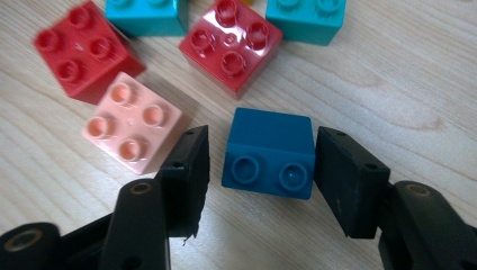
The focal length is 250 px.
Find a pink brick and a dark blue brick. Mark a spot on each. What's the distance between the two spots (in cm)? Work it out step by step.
Pink brick: at (134, 120), depth ≈ 9.9 cm
Dark blue brick: at (270, 152), depth ≈ 8.6 cm
Difference in the image plane ≈ 5.5 cm
Depth difference = 9.9 − 8.6 = 1.3 cm
Distance = √(difference in the image plane² + depth difference²) = √(5.5² + 1.3²) = 5.7 cm
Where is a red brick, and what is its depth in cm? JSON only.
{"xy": [232, 43], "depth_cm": 10.0}
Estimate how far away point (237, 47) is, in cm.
10.0
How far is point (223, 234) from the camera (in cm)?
11.4
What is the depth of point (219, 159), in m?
0.116
